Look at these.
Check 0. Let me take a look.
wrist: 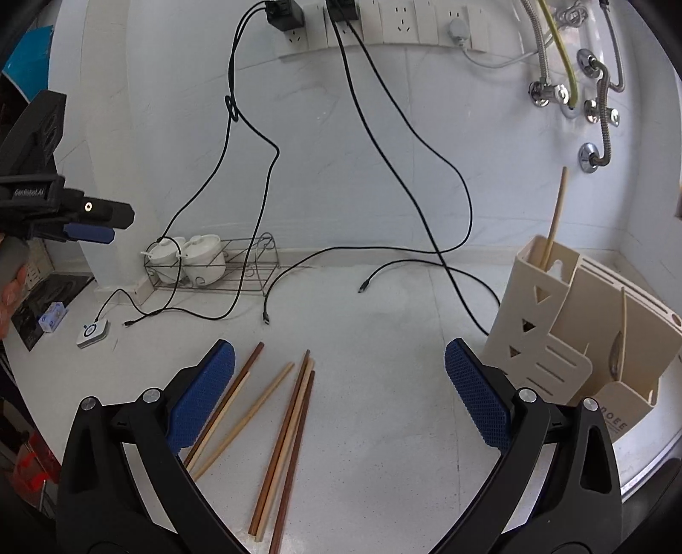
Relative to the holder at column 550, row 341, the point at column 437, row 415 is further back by 2.9 inches.
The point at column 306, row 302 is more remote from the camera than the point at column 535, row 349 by 9.7 inches.
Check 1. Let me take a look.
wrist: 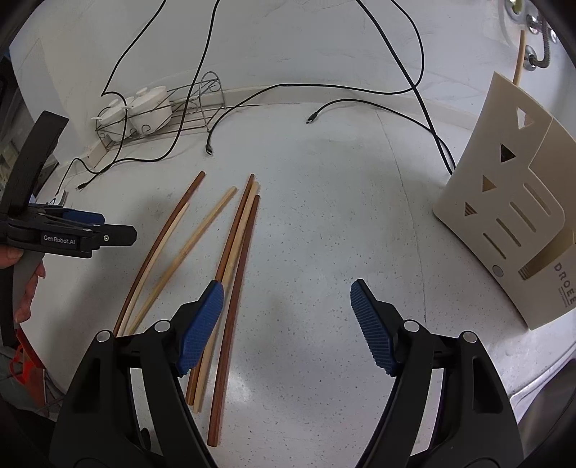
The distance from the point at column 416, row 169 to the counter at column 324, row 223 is 6.2 inches.
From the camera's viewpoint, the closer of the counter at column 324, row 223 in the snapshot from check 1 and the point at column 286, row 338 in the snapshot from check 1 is the point at column 286, row 338 in the snapshot from check 1.
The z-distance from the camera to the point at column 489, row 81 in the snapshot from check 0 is 11.2 inches.
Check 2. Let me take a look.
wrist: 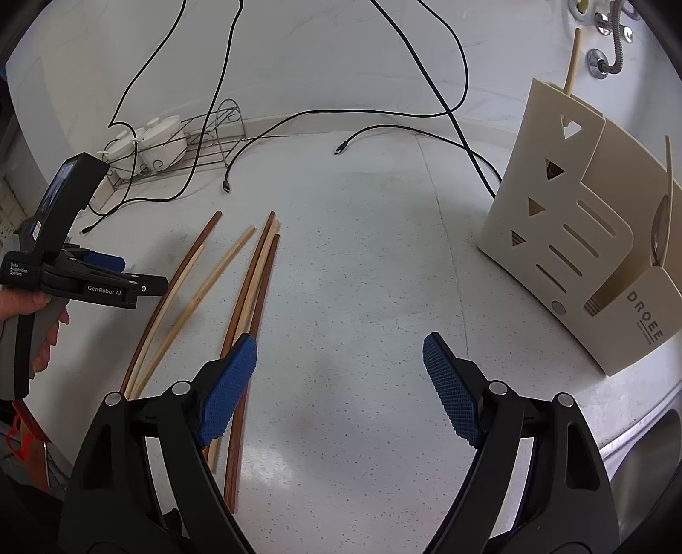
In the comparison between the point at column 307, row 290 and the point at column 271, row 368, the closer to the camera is the point at column 271, row 368.
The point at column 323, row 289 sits 8.5 inches from the camera.
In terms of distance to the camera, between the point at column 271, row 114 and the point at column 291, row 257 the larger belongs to the point at column 271, row 114.
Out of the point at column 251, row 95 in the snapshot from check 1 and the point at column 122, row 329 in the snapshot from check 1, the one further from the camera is the point at column 251, row 95 in the snapshot from check 1.
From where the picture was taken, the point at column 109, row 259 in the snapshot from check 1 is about 8.2 inches away.
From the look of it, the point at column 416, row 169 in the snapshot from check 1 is 9.8 inches from the camera.
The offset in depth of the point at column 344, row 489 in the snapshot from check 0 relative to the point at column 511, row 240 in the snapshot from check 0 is -10.0 inches.
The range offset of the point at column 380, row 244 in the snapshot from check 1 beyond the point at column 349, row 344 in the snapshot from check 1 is 1.9 inches.
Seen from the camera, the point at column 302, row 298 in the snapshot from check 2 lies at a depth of 8.3 inches.
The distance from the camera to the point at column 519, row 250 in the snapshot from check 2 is 7.2 inches.
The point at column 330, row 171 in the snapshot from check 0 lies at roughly 16.6 inches from the camera.
